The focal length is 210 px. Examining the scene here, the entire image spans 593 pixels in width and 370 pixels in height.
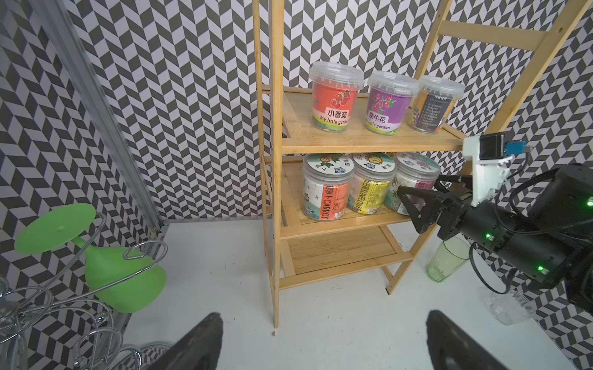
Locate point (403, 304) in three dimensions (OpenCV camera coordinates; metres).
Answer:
(0.250, 0.280, 0.590)

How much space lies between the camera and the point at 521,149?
0.255 metres

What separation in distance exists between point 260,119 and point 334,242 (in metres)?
0.301

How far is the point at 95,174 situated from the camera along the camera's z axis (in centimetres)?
48.0

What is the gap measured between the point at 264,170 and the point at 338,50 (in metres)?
0.336

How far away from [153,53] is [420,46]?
634 millimetres

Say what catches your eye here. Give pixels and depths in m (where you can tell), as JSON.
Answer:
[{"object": "yellow sunflower jar", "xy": [370, 186], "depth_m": 0.342}, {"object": "purple tub", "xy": [387, 105], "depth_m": 0.268}, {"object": "orange carrot jar", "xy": [325, 191], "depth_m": 0.311}, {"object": "wire glass stand", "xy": [48, 301]}, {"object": "dark tub", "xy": [431, 107], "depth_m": 0.298}, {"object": "red tub", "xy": [334, 99], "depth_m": 0.248}]

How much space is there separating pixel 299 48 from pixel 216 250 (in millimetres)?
565

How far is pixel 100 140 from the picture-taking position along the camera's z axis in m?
0.498

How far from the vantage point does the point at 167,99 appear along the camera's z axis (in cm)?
49.9

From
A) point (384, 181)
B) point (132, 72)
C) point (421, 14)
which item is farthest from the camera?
point (421, 14)

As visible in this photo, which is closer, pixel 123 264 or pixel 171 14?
pixel 123 264

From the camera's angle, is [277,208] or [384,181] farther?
[384,181]

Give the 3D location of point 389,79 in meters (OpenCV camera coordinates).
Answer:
(0.092, -0.140, 0.259)

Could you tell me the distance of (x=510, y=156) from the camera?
26.6 centimetres

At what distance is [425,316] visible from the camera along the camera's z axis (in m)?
0.575

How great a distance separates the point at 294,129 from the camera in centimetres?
26.0

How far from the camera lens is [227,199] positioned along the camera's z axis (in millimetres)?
701
